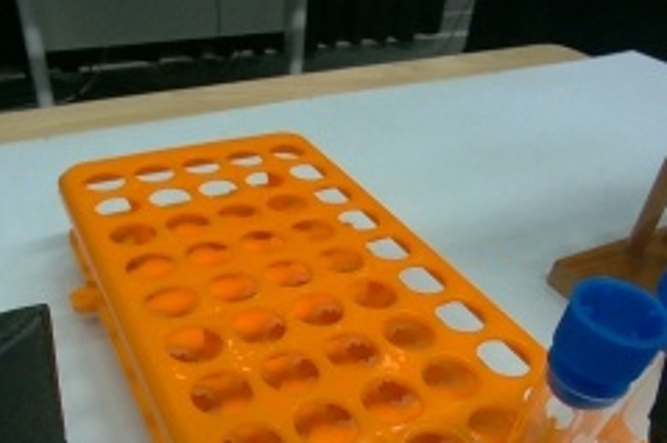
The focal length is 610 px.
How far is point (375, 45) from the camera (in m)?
2.504
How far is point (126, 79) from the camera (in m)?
2.051
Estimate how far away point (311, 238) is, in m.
0.250
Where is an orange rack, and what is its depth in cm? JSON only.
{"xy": [333, 371], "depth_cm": 18.7}
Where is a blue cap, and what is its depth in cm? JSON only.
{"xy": [612, 332], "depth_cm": 10.0}
